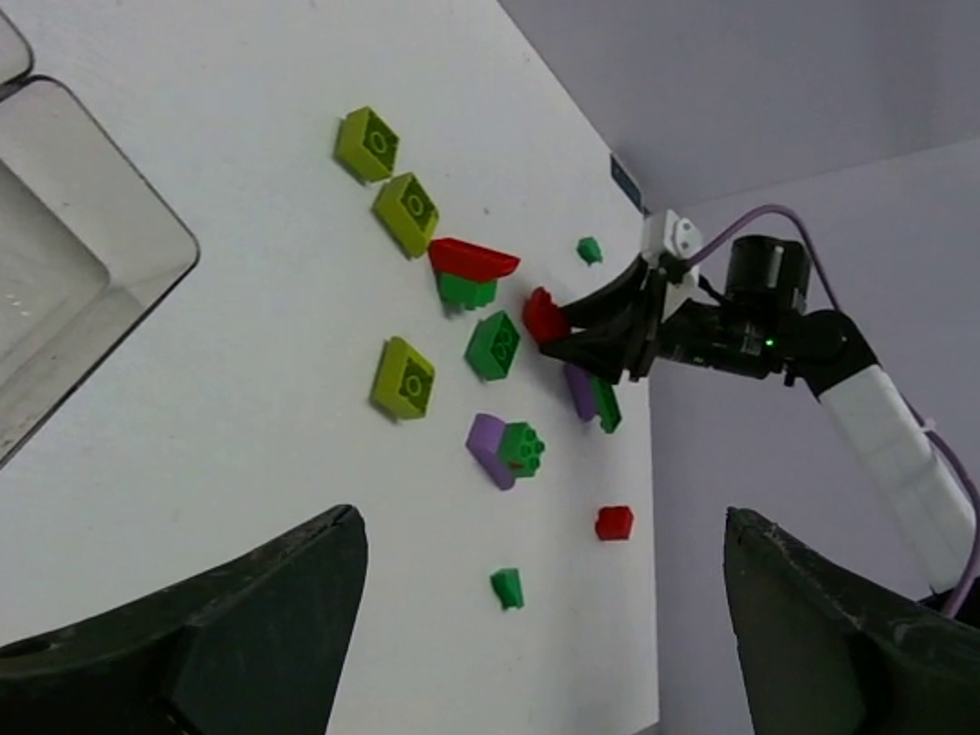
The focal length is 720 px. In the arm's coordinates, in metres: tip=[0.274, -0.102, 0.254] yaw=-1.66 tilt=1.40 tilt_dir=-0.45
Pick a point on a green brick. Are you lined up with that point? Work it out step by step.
Green brick: pixel (494, 343)
Going straight down, the gripper lands: left of the image
Error right in the image ≈ 0.309 m
Error up in the image ≈ 0.208 m
Image right, in the arm's axes = (cos(yaw), sin(yaw)) = (cos(-1.66), sin(-1.66)) = (-0.089, -0.996)
Image up, in the arm's axes = (-sin(yaw), cos(yaw)) = (0.996, -0.089)
Move = error right · image right + error up · image up = 0.309 · (-0.089, -0.996) + 0.208 · (0.996, -0.089) = (0.180, -0.326) m
New position = tip + move = (0.274, -0.102) + (0.180, -0.326) = (0.454, -0.428) m
Distance to move = √(0.180² + (-0.326)²) = 0.372 m
Lined up (within 0.02 m)? 0.372 ≥ 0.02, so no
